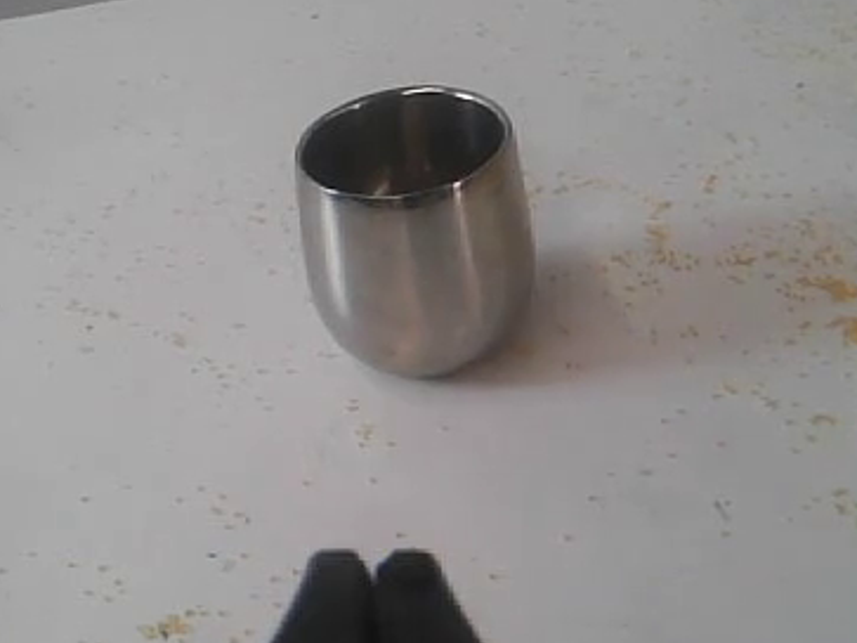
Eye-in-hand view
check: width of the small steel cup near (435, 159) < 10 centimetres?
Yes
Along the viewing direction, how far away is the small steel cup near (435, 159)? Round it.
Relative to the camera, the small steel cup near (435, 159) sits at a depth of 39 centimetres.
